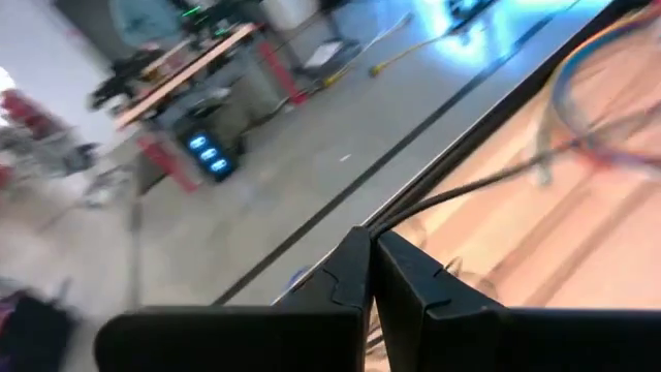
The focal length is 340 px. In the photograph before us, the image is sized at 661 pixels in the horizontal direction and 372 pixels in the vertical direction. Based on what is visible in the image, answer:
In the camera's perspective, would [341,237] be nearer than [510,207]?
No

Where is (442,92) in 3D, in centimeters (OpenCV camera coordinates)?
(69.5, -61.5, 211.9)

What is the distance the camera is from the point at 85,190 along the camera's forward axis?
3.927 metres

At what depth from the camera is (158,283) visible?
2.072m

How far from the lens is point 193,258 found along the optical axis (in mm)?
2095

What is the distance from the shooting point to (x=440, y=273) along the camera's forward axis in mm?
71

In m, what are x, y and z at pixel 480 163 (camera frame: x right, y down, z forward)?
(0.206, -0.035, 0.465)

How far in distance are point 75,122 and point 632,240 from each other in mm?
4792

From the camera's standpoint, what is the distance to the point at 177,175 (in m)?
2.821

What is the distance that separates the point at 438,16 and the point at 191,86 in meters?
2.294

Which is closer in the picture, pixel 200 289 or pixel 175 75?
pixel 200 289

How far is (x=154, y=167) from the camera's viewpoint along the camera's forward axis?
3634mm

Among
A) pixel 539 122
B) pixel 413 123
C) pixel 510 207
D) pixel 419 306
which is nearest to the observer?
pixel 419 306

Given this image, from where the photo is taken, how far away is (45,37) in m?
3.368

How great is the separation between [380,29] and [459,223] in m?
3.424

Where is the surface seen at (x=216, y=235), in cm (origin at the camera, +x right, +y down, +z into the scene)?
(-76.0, 29.8, 216.5)

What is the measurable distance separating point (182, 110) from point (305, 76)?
1.198 metres

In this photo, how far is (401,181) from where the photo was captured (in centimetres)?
173.2

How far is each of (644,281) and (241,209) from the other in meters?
2.164

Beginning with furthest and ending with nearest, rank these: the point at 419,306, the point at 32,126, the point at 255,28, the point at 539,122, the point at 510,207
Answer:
the point at 32,126 > the point at 255,28 > the point at 539,122 > the point at 510,207 > the point at 419,306

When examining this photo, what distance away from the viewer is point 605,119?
415mm

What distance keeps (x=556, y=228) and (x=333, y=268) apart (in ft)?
1.200

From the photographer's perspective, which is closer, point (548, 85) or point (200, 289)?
point (548, 85)
